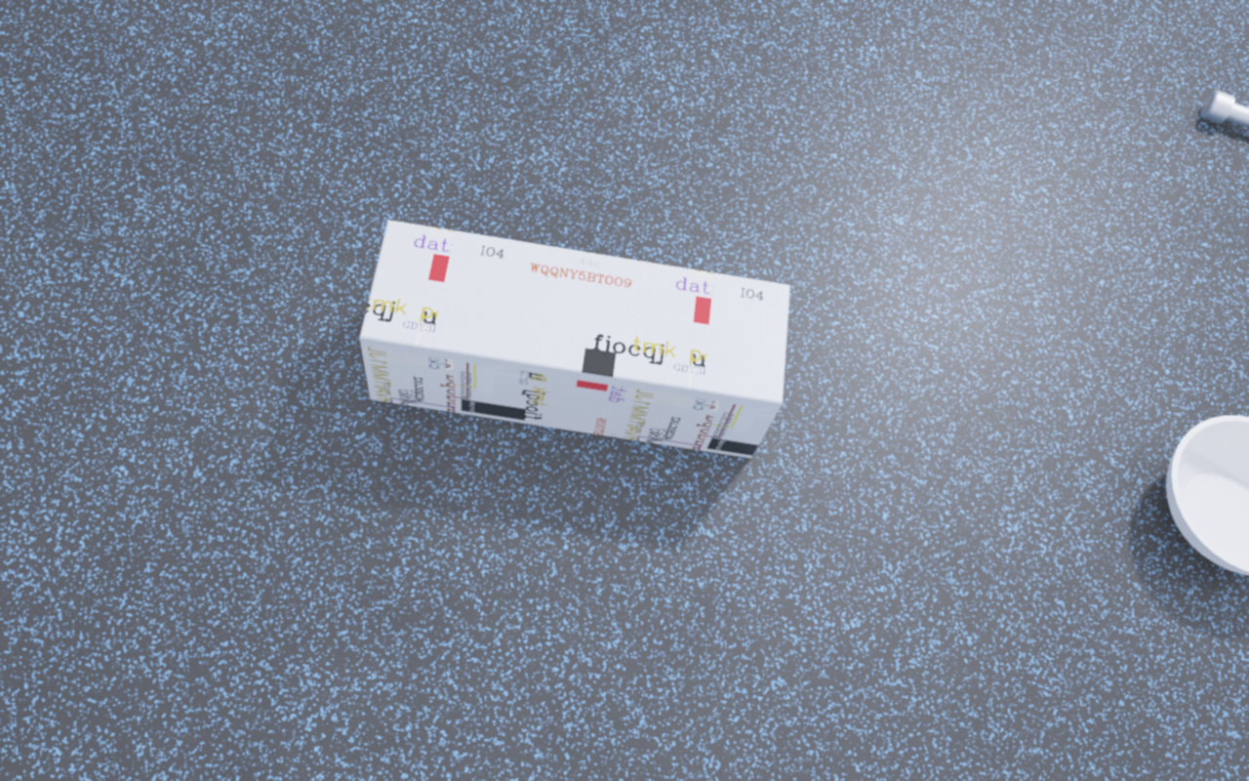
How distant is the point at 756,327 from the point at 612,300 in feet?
0.234

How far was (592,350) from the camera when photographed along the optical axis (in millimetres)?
571

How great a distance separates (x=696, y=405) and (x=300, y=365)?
208 mm

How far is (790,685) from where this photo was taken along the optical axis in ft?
1.926

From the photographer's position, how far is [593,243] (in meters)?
0.680

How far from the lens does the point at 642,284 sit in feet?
1.935

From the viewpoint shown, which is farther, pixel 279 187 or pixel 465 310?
pixel 279 187

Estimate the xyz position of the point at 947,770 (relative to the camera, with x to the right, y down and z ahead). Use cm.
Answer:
(15.5, 18.2, 57.9)

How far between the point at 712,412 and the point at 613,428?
2.29 inches

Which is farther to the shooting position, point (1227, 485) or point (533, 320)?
point (1227, 485)

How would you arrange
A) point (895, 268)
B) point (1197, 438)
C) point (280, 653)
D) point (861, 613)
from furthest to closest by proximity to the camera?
point (895, 268) > point (1197, 438) > point (861, 613) > point (280, 653)

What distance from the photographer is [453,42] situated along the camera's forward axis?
0.728m

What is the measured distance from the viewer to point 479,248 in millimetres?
588

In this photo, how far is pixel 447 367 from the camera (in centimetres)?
57.9

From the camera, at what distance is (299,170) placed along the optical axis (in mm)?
677

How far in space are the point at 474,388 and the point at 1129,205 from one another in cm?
42.0

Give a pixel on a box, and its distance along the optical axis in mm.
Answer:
(575, 340), 573 mm

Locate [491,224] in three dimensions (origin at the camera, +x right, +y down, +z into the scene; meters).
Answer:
(-0.074, -0.093, 0.677)
